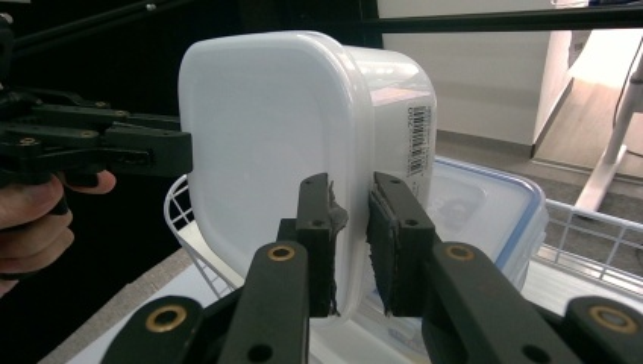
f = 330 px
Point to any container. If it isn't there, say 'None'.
x=266, y=128
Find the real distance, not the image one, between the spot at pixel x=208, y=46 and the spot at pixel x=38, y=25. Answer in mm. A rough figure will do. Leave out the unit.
967
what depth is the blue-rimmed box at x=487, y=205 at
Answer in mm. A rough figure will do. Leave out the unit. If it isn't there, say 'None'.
200
